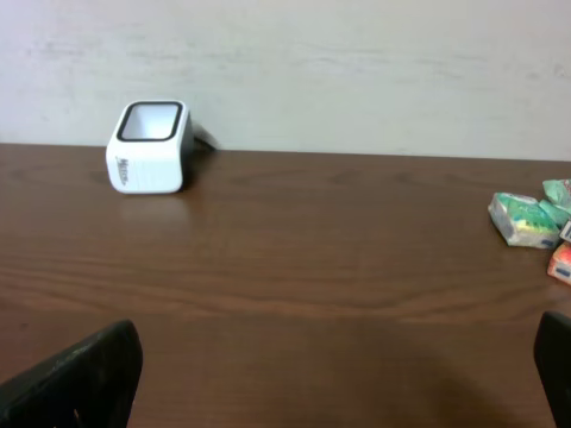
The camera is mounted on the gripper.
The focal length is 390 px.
Would you say the small packet at [527, 227] is left or right of the gripper?
Answer:
right
How much further along its pointing direction must the tool tip go to reach the level of the small packet at [527, 227]?
Answer:
291 mm
